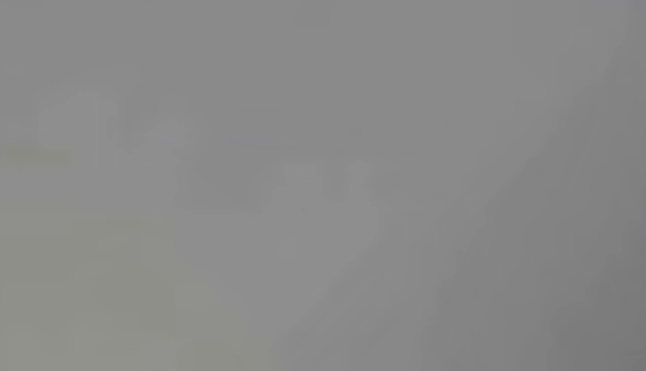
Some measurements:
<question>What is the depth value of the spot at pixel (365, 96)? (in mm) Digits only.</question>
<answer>534</answer>
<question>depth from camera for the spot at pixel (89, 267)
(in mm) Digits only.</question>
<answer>564</answer>
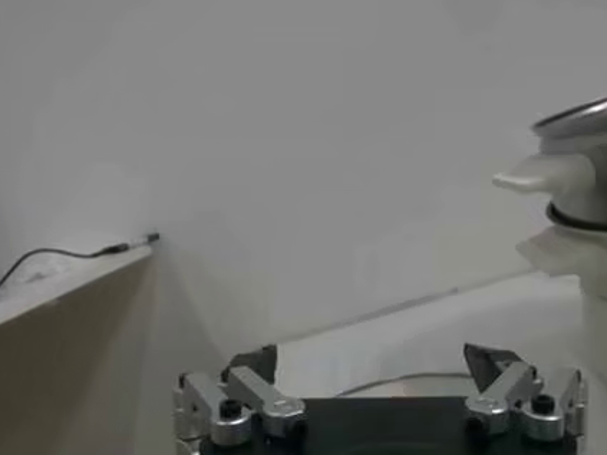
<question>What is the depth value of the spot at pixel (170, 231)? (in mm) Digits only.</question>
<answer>739</answer>
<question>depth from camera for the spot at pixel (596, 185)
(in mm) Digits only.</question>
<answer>284</answer>
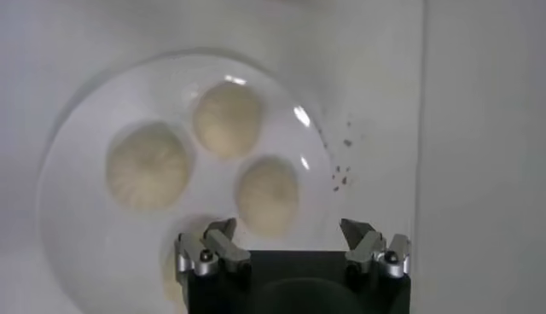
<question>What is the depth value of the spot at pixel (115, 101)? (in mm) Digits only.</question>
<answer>279</answer>
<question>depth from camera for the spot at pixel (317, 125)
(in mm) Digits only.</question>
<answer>367</answer>
